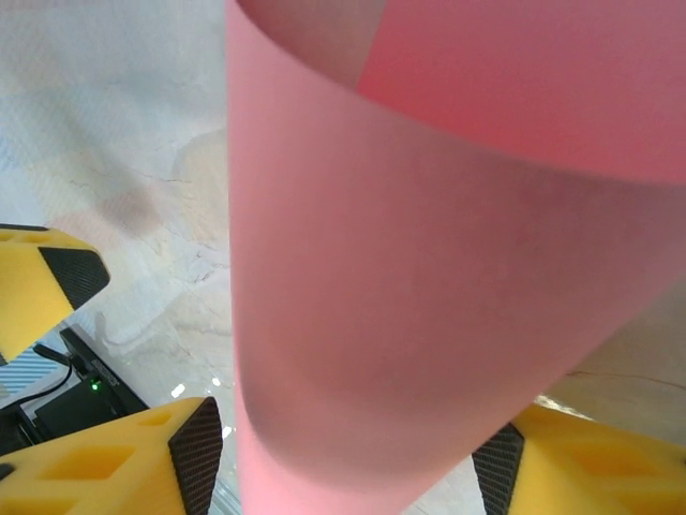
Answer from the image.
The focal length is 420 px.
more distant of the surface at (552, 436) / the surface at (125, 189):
the surface at (125, 189)
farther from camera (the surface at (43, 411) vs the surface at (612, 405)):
the surface at (43, 411)
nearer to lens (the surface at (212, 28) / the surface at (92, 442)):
the surface at (92, 442)
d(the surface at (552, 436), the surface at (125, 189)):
186 mm
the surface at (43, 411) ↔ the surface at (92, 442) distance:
414 mm
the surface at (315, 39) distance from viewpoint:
84 mm
